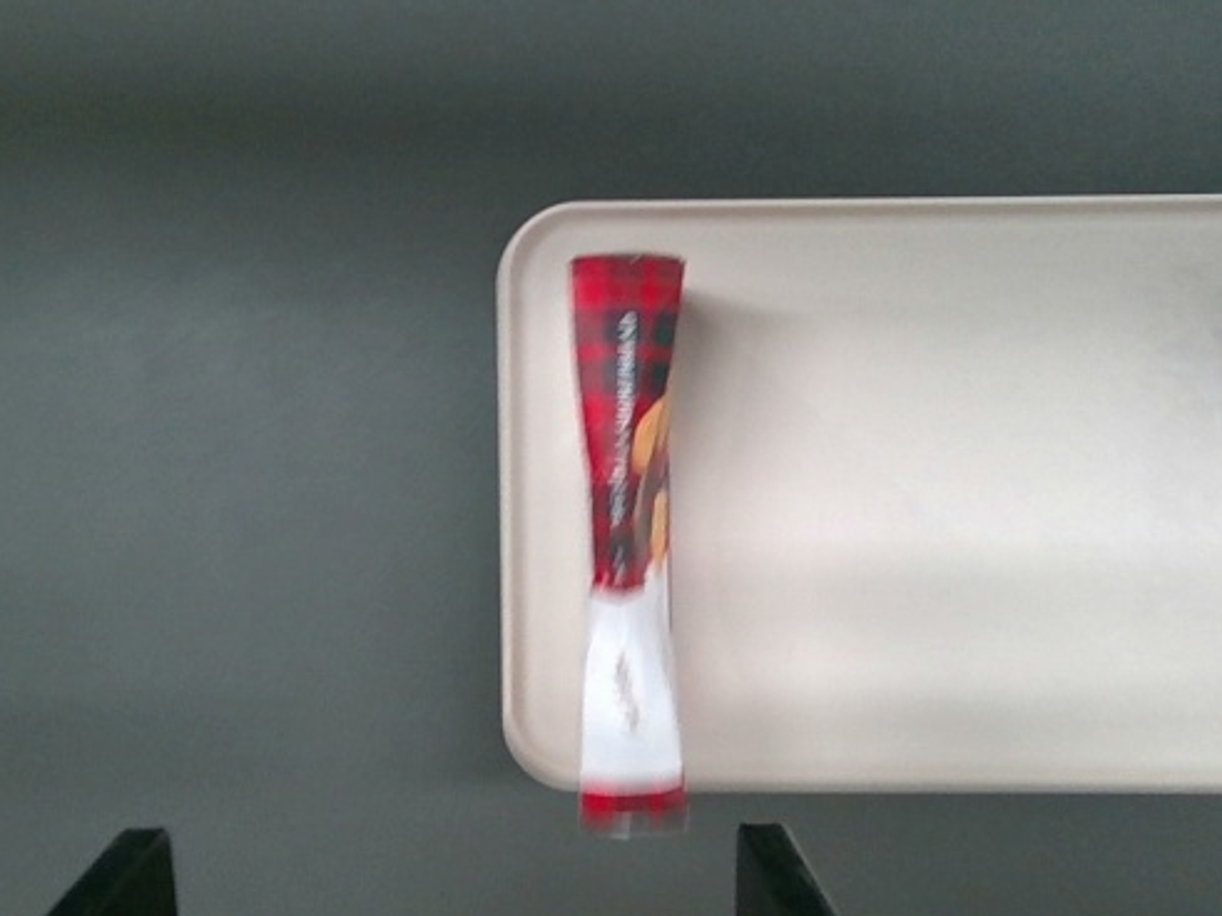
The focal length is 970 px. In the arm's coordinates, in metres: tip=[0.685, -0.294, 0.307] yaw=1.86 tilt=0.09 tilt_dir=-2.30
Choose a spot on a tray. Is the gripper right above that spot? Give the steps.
Tray: pixel (991, 439)
Spot straight below the gripper: (521, 585)
Error right in the image ≈ 0.212 m
Error up in the image ≈ 0.064 m
Image right, in the arm's axes = (cos(yaw), sin(yaw)) = (cos(1.86), sin(1.86)) = (-0.285, 0.958)
Image up, in the arm's axes = (-sin(yaw), cos(yaw)) = (-0.958, -0.285)
Move = error right × image right + error up × image up = 0.212 × (-0.285, 0.958) + 0.064 × (-0.958, -0.285) = (-0.122, 0.185) m
Target = tip + move = (0.685, -0.294) + (-0.122, 0.185) = (0.563, -0.109) m
Length of the move = √((-0.122)² + 0.185²) = 0.222 m
Lined up (within 0.02 m)? 0.222 ≥ 0.02, so no
